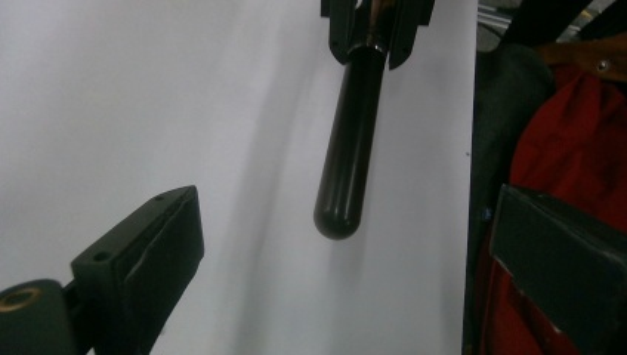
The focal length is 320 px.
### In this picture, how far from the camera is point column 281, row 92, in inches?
Estimated at 7.7 in.

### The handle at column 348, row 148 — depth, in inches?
Approximately 4.5 in.

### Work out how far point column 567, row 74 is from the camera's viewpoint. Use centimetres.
The depth is 27.0 cm.

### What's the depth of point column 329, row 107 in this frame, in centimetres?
Estimated at 19.6 cm.

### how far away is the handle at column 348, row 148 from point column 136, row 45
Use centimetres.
About 15.9 cm apart.

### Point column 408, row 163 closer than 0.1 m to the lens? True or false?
false

